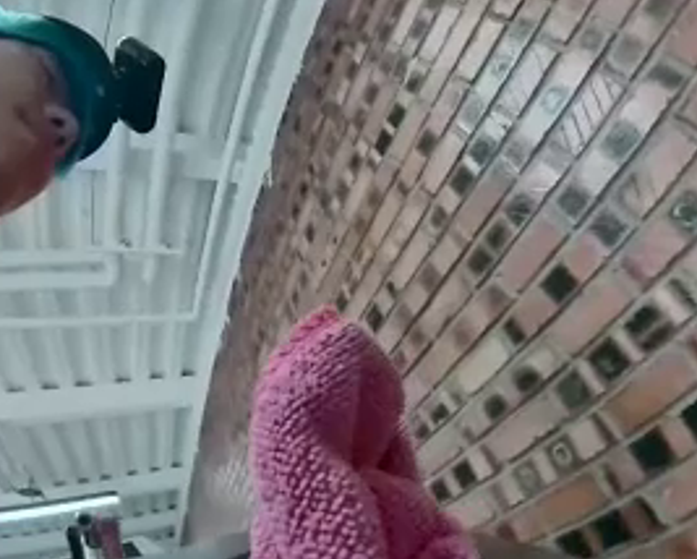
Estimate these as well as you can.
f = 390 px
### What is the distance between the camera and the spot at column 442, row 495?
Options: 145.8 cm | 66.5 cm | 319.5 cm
66.5 cm

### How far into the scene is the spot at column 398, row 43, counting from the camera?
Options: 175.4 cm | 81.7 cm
81.7 cm

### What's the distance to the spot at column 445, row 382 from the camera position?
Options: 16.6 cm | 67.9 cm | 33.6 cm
67.9 cm

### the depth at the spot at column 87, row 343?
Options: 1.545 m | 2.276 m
2.276 m

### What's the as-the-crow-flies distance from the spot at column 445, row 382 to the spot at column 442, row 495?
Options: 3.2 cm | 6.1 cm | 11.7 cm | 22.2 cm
22.2 cm

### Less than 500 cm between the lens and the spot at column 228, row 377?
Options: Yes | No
Yes

